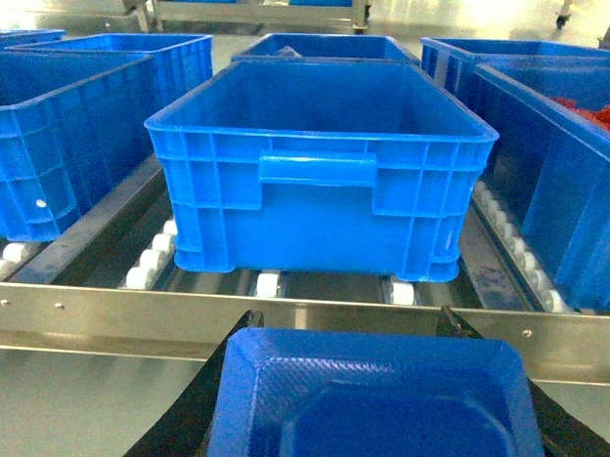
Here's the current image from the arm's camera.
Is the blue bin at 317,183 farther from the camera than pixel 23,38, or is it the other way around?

Pixel 23,38.

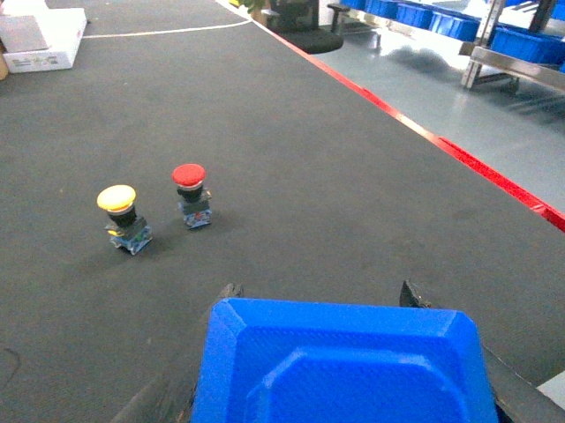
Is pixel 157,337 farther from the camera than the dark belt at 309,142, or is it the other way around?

The dark belt at 309,142.

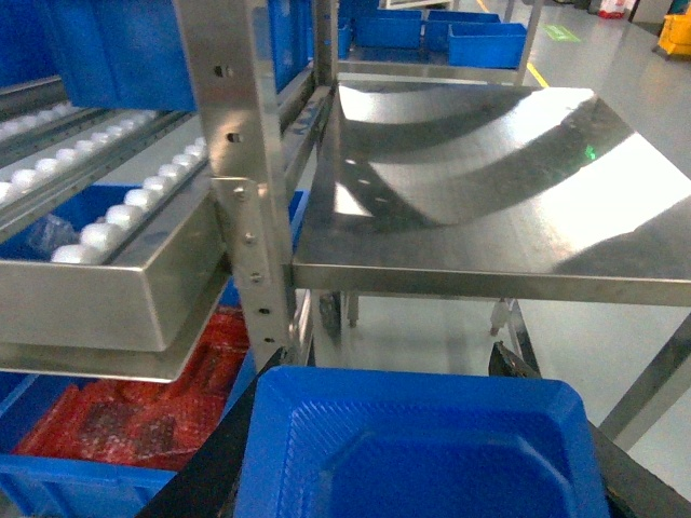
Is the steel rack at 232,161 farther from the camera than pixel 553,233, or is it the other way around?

Pixel 553,233.

